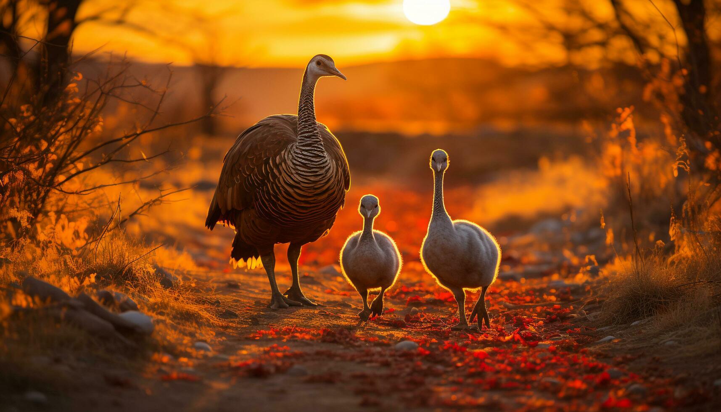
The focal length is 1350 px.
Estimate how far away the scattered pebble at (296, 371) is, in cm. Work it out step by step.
Endpoints: (286, 372), (308, 372)
True size ~ 15.4 cm
Size in the image = 308 - 286 = 22 px
Depth = focal length * true size / size in the image = 1350 * 15.4 / 22 = 945.0 cm
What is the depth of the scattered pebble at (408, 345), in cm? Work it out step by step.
Endpoints: (395, 345), (418, 346)
True size ~ 19.2 cm
Size in the image = sqrt((418 - 395)**2 + (346 - 345)**2) = 23 px
Depth = focal length * true size / size in the image = 1350 * 19.2 / 23 = 1127.0 cm
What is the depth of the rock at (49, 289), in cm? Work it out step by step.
Endpoints: (23, 280), (69, 299)
True size ~ 37.1 cm
Size in the image = sqrt((69 - 23)**2 + (299 - 280)**2) = 50 px
Depth = focal length * true size / size in the image = 1350 * 37.1 / 50 = 1001.7 cm
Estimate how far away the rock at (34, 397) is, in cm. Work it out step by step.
Endpoints: (23, 395), (47, 399)
True size ~ 13.8 cm
Size in the image = sqrt((47 - 23)**2 + (399 - 395)**2) = 24 px
Depth = focal length * true size / size in the image = 1350 * 13.8 / 24 = 776.2 cm
